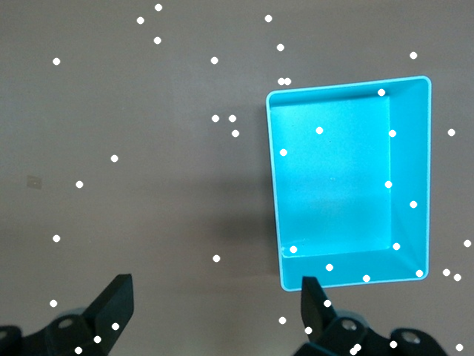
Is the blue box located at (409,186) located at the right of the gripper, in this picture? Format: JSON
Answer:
{"estimate": true}
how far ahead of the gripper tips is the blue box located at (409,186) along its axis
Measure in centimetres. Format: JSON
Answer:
{"estimate_cm": 31.8}
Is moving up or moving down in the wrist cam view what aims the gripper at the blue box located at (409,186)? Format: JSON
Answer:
{"estimate": "up"}
